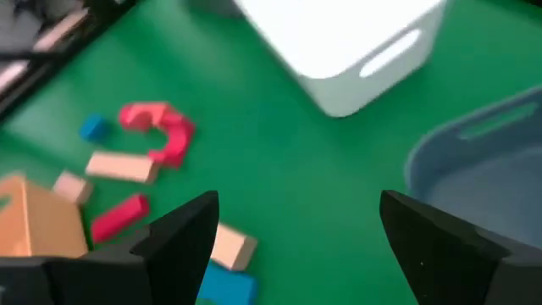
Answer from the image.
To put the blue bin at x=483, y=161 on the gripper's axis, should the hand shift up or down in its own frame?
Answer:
Move down.
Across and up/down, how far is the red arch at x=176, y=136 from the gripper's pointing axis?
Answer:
Shift 12.8 cm left and 4.2 cm down.
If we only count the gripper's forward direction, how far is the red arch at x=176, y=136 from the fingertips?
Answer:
22.5 cm.
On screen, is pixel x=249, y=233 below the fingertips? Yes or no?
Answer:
Yes.
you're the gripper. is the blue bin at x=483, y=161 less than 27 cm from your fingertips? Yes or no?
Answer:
Yes
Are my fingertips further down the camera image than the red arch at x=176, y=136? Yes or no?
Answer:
Yes.
